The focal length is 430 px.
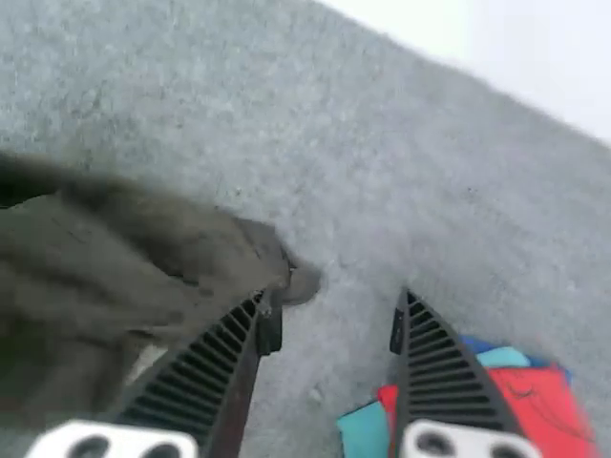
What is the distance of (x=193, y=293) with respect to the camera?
0.940 ft

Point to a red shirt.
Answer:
(521, 405)

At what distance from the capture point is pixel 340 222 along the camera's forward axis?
367mm

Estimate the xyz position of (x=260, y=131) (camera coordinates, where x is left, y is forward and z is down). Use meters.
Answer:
(0.048, 0.378, -0.086)

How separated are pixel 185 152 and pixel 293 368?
0.635ft

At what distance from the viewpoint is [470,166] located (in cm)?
41.9

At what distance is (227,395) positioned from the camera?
3.49 inches

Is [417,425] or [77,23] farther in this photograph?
[77,23]

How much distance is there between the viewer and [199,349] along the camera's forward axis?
101mm

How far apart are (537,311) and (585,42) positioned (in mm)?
250

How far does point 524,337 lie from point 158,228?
312mm

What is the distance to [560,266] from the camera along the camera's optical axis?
405 millimetres

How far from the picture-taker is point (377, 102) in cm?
41.8

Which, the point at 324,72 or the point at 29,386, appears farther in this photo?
the point at 324,72

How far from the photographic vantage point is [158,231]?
29.5 cm

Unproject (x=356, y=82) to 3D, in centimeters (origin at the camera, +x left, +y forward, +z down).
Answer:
(-4.1, 42.0, -14.3)

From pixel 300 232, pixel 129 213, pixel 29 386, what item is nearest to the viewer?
pixel 29 386

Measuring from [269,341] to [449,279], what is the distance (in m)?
0.283
